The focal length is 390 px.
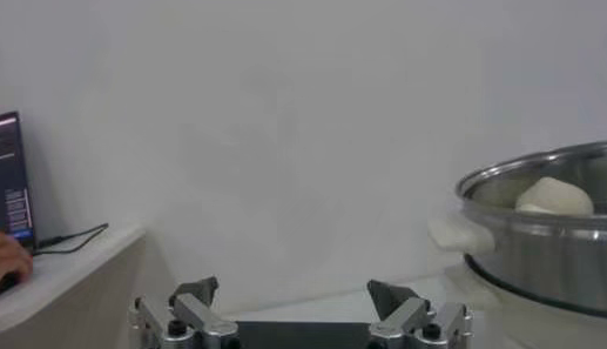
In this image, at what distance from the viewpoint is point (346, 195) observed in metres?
0.685

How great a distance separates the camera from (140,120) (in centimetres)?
67.0

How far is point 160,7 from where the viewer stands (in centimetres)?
64.5

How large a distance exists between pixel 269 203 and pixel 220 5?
345 millimetres

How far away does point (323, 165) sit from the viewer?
67.8cm

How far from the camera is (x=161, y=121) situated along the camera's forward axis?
67.0 cm

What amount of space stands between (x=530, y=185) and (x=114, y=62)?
2.161ft

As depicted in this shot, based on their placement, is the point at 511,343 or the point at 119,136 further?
the point at 119,136

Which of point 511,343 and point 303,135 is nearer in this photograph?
point 511,343

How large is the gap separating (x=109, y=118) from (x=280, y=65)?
316mm

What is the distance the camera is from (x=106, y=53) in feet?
2.152

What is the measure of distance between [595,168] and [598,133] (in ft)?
0.809

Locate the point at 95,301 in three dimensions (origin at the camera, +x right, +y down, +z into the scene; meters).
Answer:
(-0.405, 0.246, 0.714)

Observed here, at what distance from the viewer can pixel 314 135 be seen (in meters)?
0.671

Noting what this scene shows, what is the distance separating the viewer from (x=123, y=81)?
66.2cm

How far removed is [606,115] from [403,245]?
1.257 ft

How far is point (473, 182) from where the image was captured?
1.450 feet

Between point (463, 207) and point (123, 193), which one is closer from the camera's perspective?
point (463, 207)

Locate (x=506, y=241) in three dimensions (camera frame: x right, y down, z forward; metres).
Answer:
(0.168, 0.056, 0.329)

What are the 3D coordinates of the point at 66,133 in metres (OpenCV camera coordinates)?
(-0.430, -0.075, 0.674)

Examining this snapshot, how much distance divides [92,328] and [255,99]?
549mm
